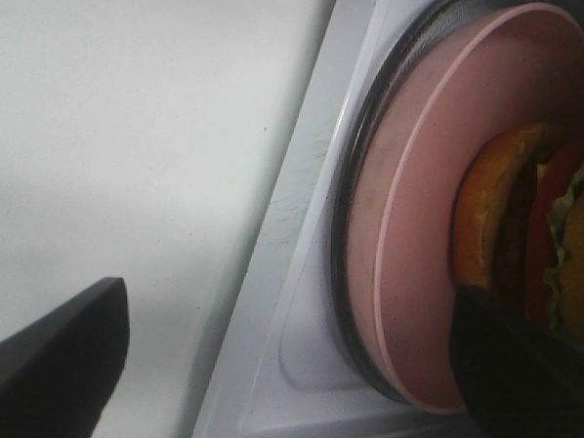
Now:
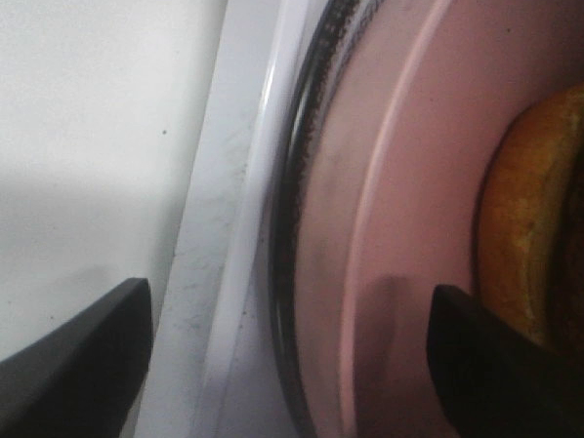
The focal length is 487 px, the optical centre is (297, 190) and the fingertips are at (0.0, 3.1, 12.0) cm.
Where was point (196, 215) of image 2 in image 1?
[288, 178]
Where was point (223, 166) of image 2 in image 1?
[309, 151]
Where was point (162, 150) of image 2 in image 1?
[264, 139]
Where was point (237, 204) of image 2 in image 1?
[318, 173]
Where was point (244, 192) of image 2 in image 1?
[323, 167]
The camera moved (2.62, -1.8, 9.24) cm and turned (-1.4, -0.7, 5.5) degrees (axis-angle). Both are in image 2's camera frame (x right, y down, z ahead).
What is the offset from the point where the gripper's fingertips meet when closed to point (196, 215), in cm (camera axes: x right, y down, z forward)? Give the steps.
In image 1: (288, 178)
Lens distortion: small
Without the rotation = (288, 178) rotated by (1.4, 0.7, -5.5) degrees = (292, 167)
Parallax in x = 292 - 196 = 96 px
Pixels from centre = 292 - 297 = -5 px
Depth = (focal length * move right - pixels from centre * move ahead) / parallax = (487 * 2.62 - (-5) * 9.24) / 96 = (1275.94 - (-46.2)) / 96 = 1322.14 / 96 = 13.8 cm
Right of the camera = (x - centre x) * depth / focal length = (196 - 297) * 13.8 / 487 = -2.9 cm
Down from the camera = (y - centre y) * depth / focal length = (215 - 190) * 13.8 / 487 = 0.7 cm
From the fingertips = (right, down, depth) - fingertips = (-2.9, 0.7, 13.8) - (0.0, 3.1, 12.0) = (-2.9, -2.4, 1.8) cm
Between the fingers? no
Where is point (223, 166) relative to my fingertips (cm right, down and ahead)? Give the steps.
In image 1: (309, 151)
Lens distortion: small
Without the rotation = (309, 151) rotated by (1.4, 0.7, -5.5) degrees = (311, 138)
Parallax in x = 311 - 223 = 88 px
Pixels from centre = 311 - 297 = 14 px
Depth = (focal length * move right - pixels from centre * move ahead) / parallax = (487 * 2.62 - 14 * 9.24) / 88 = (1275.94 - 129.36) / 88 = 1146.58 / 88 = 13.0 cm
Right of the camera = (x - centre x) * depth / focal length = (223 - 297) * 13.0 / 487 = -2.0 cm
Down from the camera = (y - centre y) * depth / focal length = (166 - 190) * 13.0 / 487 = -0.6 cm
From the fingertips = (right, down, depth) - fingertips = (-2.0, -0.6, 13.0) - (0.0, 3.1, 12.0) = (-2.0, -3.7, 1.0) cm
Between the fingers? no
